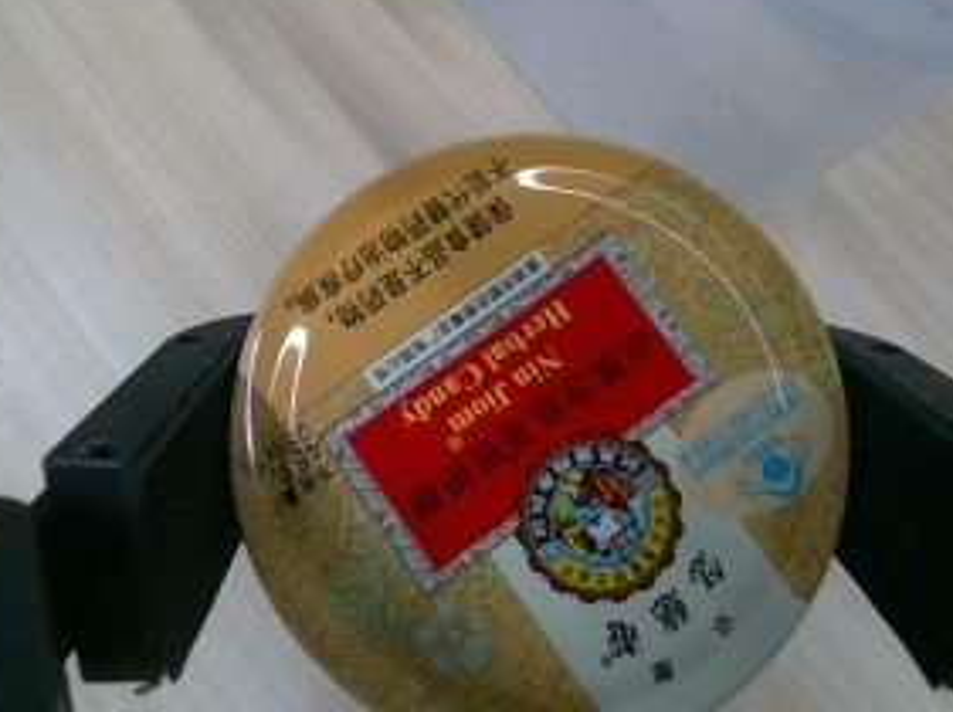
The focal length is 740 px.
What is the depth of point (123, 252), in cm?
18.6
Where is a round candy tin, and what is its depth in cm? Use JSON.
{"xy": [544, 449], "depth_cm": 7.1}
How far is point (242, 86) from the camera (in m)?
0.197
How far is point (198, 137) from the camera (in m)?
0.193
